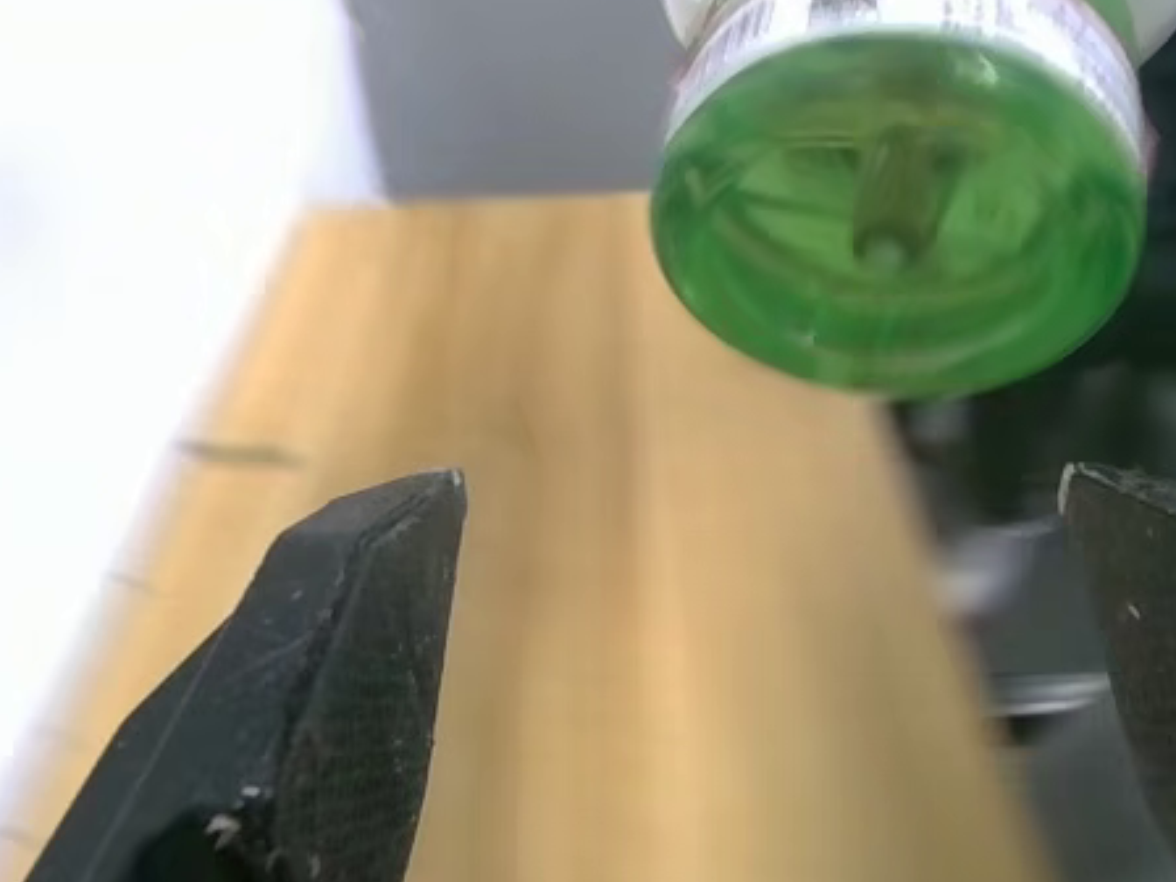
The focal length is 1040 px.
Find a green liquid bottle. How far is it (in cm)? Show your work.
Location: (899, 261)
Endpoints: (665, 160), (1138, 114)
Apparent size = sqrt((1138 - 665)^2 + (160 - 114)^2) = 475 px
True size ≈ 4.3 cm
Distance from the camera = focal length * true size / apparent size = 1040 * 4.3 / 475 = 9.4 cm
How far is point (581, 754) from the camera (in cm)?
31.0
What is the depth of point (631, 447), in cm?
42.4
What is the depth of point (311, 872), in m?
0.062
